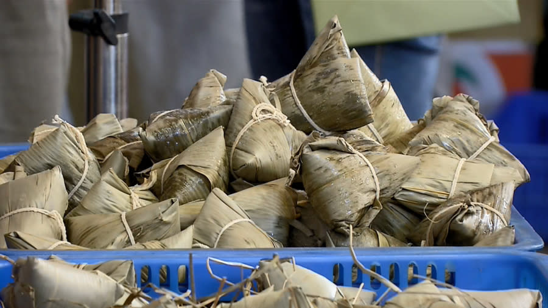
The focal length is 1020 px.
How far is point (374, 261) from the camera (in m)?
0.684
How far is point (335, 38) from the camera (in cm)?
89.3
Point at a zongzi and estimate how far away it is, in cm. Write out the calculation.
Position in the image: (125, 226)
Opposite edges: (69, 235), (178, 218)
Apparent span = √((178 − 69)² + (235 − 218)²) = 110 px
Actual span ≈ 8.3 cm
Distance from the camera = focal length × actual span ÷ apparent span = 1020 × 8.3 ÷ 110 = 77.0 cm
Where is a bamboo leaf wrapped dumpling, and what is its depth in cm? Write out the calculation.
Position in the image: (446, 178)
Opposite edges: (395, 194), (514, 168)
Apparent span = √((514 − 395)² + (194 − 168)²) = 122 px
Actual span ≈ 9.7 cm
Distance from the camera = focal length × actual span ÷ apparent span = 1020 × 9.7 ÷ 122 = 81.1 cm
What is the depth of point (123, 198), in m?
0.819
